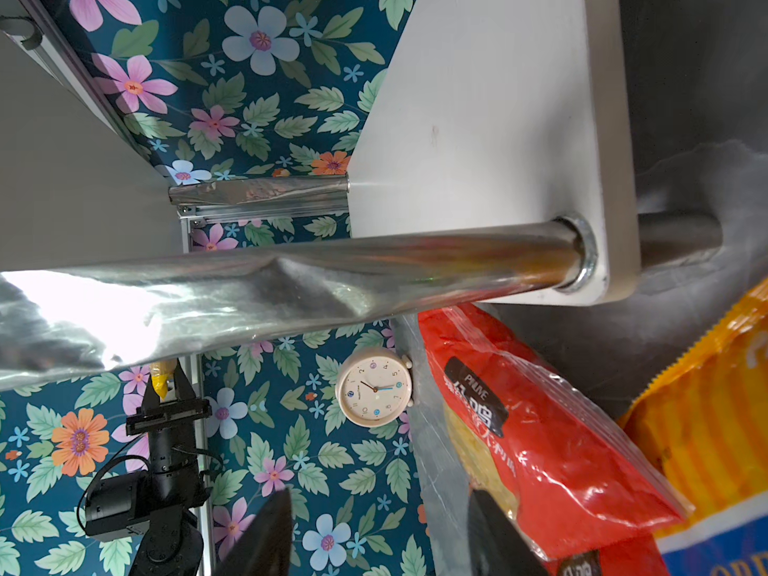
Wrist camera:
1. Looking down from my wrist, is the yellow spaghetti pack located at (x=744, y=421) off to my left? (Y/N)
N.
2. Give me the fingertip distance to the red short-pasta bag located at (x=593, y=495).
12.1 cm.
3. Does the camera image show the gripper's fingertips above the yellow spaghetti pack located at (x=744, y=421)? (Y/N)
N.
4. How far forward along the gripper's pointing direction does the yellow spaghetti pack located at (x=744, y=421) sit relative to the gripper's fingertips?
2.0 cm.
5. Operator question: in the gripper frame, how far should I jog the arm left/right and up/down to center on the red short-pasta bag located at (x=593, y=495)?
Right 9.8 cm and down 5.6 cm.
